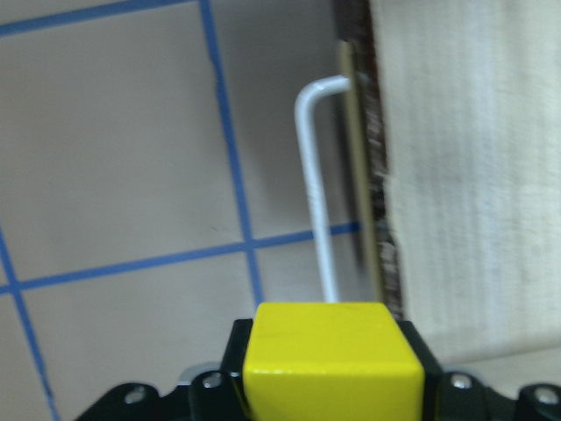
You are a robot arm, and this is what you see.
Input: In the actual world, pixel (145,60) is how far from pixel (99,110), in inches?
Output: 2.4
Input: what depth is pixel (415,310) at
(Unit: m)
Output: 0.353
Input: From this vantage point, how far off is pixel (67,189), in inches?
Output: 14.9
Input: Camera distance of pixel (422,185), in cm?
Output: 32.9
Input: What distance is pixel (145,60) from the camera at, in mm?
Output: 362
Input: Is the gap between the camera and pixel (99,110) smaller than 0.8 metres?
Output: yep
